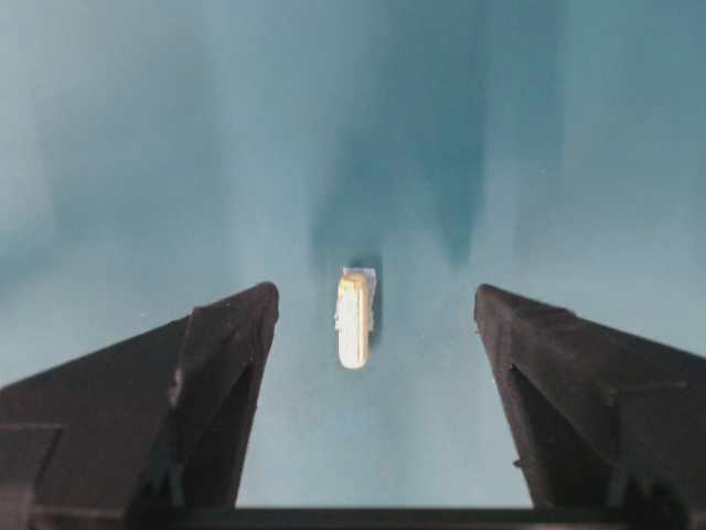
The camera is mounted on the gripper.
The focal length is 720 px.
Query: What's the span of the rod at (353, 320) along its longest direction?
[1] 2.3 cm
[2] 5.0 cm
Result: 1
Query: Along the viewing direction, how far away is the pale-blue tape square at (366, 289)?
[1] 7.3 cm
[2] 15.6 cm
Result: 2
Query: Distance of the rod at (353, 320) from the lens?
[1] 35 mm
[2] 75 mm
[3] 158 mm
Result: 3
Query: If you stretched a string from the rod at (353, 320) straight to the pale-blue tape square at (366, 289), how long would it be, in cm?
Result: 0.8 cm
